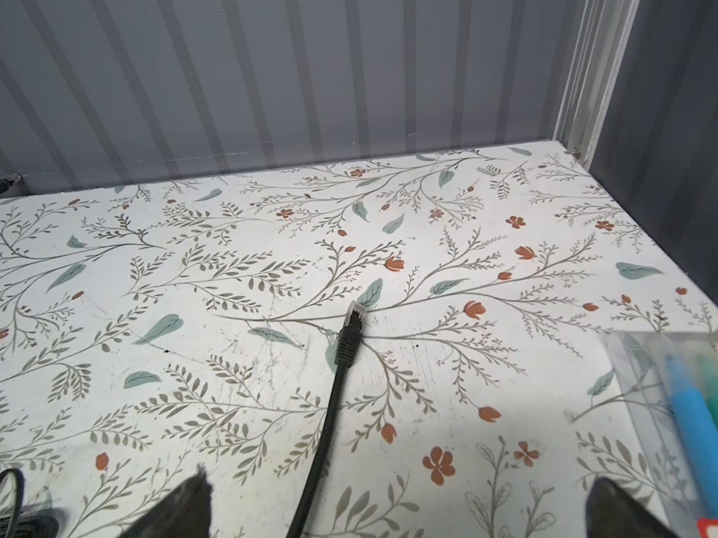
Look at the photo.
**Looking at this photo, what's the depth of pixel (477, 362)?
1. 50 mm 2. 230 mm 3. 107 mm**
2. 230 mm

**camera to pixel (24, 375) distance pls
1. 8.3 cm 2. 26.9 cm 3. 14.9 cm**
2. 26.9 cm

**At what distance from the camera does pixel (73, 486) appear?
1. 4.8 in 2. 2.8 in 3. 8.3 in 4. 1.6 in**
3. 8.3 in

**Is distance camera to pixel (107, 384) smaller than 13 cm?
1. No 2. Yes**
1. No

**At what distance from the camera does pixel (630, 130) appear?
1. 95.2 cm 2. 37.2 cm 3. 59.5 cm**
2. 37.2 cm

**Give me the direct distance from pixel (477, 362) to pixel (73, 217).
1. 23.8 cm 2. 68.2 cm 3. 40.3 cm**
3. 40.3 cm

